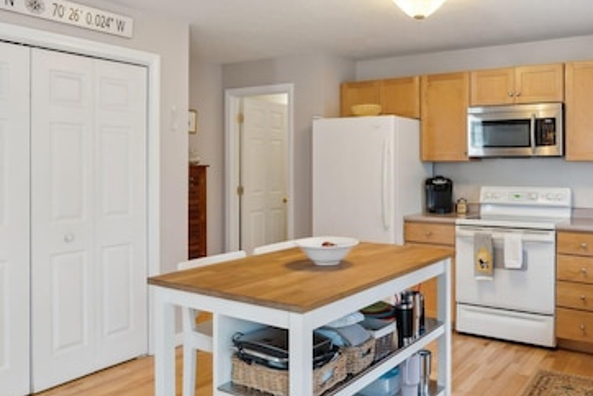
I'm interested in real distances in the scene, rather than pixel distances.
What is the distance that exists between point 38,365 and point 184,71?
81.0 inches

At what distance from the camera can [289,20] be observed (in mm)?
3847

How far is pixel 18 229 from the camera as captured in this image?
10.8 ft

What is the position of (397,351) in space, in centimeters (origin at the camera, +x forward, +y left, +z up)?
(235, -44, -66)

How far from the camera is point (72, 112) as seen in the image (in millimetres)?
3468

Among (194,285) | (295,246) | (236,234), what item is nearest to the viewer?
(194,285)

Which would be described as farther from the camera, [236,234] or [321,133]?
[236,234]

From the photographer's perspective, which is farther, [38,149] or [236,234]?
[236,234]

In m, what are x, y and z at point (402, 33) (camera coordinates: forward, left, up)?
(4.13, -0.82, 1.28)

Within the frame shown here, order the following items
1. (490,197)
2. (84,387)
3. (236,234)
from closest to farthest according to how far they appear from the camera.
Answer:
(84,387) → (490,197) → (236,234)

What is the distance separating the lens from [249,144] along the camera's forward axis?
5.74m

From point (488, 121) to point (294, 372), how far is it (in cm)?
305

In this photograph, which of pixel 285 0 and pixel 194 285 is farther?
pixel 285 0

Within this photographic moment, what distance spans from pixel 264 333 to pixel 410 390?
0.86 m

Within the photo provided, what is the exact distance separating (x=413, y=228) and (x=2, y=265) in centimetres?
273

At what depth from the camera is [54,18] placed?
330 cm

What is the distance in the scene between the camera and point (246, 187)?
18.8 ft

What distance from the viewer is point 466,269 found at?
400 cm

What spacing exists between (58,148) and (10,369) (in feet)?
4.07

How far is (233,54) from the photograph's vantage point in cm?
509

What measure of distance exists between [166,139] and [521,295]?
2712mm

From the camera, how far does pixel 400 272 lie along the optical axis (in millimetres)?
2229

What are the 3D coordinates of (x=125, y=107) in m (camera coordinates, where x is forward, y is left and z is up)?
(3.70, 1.08, 0.59)
